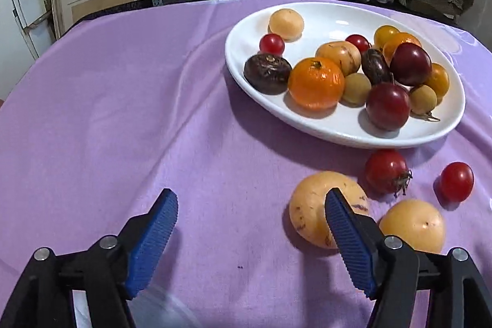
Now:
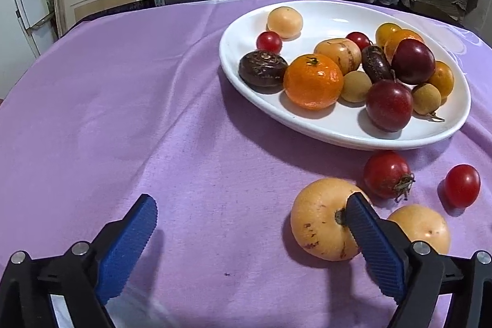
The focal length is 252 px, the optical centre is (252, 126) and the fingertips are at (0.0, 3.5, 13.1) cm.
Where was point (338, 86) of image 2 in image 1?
[340, 88]
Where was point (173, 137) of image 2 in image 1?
[184, 137]
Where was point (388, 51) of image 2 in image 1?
[386, 53]
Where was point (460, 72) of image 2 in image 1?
[455, 72]
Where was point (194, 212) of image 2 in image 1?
[207, 208]
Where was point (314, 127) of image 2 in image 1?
[318, 127]
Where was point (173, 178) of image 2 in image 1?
[185, 177]
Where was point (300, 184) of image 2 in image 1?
[306, 181]
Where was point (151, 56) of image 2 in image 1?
[155, 57]
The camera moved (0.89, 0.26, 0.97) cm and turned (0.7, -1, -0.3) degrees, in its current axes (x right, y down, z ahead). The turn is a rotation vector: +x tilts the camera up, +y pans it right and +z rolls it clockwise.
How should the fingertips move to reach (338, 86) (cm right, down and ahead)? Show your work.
Same point in image 1: (340, 88)
Lens distortion: small
With the camera's turn undone = (340, 88) rotated by (-0.7, 1, 0.3) degrees = (345, 91)
Shift in x = 345 - 338 = 7 px, too small to triangulate
Estimated depth: about 18.3 cm
Right of the camera: about 6.6 cm
Down from the camera: about -3.0 cm
Offset = (right, down, depth) - fingertips = (6.6, -3.0, 18.3) - (0.0, 3.5, 13.1) = (6.6, -6.5, 5.2) cm
Between the fingers? no
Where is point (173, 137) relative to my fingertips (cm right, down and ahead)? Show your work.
Same point in image 1: (184, 137)
Lens distortion: small
With the camera's turn undone = (184, 137) rotated by (-0.7, 1, 0.3) degrees = (189, 140)
Shift in x = 189 - 173 = 16 px
Pixels from centre = 189 - 252 = -63 px
Depth = (focal length * move right - pixels from centre * move ahead) / shift = (252 * 0.89 - (-63) * 0.97) / 16 = (224.28 - (-61.11)) / 16 = 285.39 / 16 = 17.8 cm
Right of the camera = (x - centre x) * depth / focal length = (173 - 252) * 17.8 / 252 = -5.6 cm
Down from the camera = (y - centre y) * depth / focal length = (137 - 126) * 17.8 / 252 = 0.8 cm
Offset = (right, down, depth) - fingertips = (-5.6, 0.8, 17.8) - (0.0, 3.5, 13.1) = (-5.6, -2.7, 4.7) cm
Between the fingers? no
